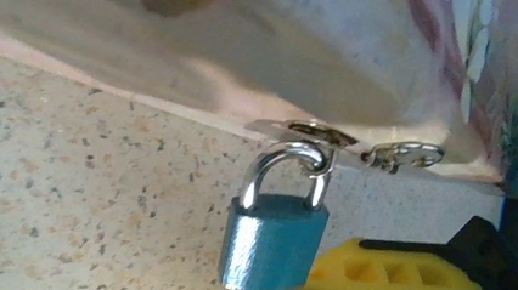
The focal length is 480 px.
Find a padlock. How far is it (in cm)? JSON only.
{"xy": [272, 238], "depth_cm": 11.4}
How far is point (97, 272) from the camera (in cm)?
13.2
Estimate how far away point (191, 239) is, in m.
0.160
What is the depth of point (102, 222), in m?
0.131
